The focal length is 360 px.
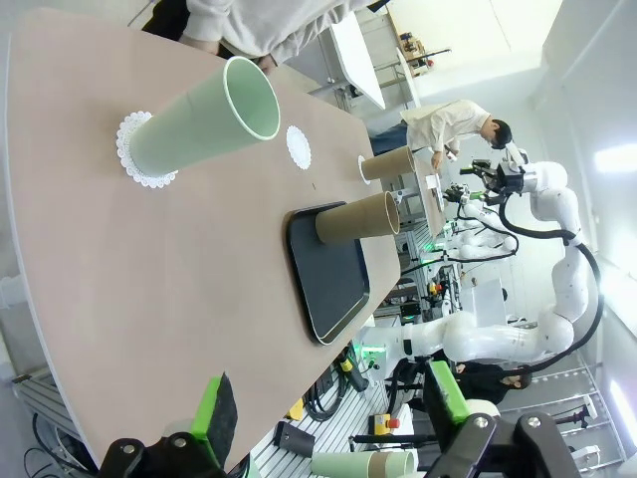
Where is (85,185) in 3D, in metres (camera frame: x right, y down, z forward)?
(-0.232, -0.056, 0.303)

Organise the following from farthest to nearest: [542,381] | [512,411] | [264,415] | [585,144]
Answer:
[542,381]
[512,411]
[585,144]
[264,415]

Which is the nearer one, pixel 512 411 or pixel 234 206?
pixel 234 206

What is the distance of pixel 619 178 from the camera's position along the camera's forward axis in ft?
8.04

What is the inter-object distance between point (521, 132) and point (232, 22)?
5148mm

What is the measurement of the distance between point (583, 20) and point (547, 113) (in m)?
1.95

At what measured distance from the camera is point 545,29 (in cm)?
346.5

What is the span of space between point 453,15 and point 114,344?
17.073ft

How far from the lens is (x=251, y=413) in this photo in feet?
1.50

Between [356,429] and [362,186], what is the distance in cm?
77.9

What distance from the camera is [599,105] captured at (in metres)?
2.47

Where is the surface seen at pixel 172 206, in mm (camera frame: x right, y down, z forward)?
(-176, -43, 409)

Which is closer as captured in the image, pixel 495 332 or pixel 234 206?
pixel 234 206

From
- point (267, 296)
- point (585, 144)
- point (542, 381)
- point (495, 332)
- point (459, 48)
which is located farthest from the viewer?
point (459, 48)

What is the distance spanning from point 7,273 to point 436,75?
4.34m

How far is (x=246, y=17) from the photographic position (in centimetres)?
68.4

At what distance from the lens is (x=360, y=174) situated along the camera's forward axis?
1082 mm

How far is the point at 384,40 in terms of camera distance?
414.5 centimetres

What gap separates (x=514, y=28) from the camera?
3658 millimetres

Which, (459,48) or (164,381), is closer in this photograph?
(164,381)

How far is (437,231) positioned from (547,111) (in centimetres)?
288.9

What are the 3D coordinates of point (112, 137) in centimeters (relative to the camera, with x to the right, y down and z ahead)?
(-22.6, -11.5, 34.0)

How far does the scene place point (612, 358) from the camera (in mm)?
2885
